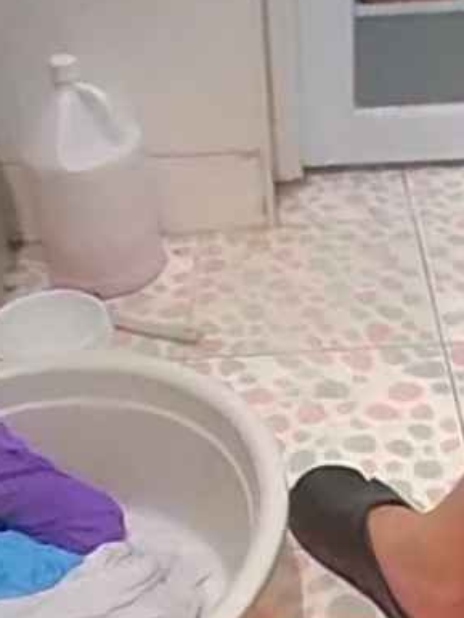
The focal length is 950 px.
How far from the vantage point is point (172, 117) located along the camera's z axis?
3.817 ft

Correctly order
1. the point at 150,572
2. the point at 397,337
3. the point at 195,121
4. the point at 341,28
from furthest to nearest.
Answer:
the point at 341,28, the point at 195,121, the point at 397,337, the point at 150,572

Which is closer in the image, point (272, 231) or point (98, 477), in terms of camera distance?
point (98, 477)

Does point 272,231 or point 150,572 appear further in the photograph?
point 272,231

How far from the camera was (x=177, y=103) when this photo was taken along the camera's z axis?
1163 mm

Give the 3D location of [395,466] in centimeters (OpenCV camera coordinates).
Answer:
(15.8, 15.2, 90.5)

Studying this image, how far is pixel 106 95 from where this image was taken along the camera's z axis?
1.08 m

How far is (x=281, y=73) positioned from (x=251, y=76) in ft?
0.20

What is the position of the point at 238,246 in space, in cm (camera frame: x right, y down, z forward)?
(0.9, -7.9, 122.4)

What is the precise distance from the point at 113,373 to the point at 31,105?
0.55 metres

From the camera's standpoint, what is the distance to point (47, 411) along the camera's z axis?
2.790 ft

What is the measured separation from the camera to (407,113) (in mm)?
1286

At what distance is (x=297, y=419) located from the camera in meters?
0.98

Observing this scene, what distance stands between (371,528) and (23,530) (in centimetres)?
30.1

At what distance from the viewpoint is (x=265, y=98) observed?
1.24 metres

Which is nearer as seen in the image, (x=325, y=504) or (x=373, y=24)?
(x=325, y=504)

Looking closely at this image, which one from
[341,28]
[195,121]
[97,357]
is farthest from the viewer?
[341,28]

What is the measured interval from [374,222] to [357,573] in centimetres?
60.8

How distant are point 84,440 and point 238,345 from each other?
27.8 centimetres

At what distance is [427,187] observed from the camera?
131.8cm

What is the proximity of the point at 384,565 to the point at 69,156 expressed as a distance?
0.58m

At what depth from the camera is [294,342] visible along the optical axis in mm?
1082

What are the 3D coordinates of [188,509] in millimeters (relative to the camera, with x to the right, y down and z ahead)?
(-38, 177, 837)
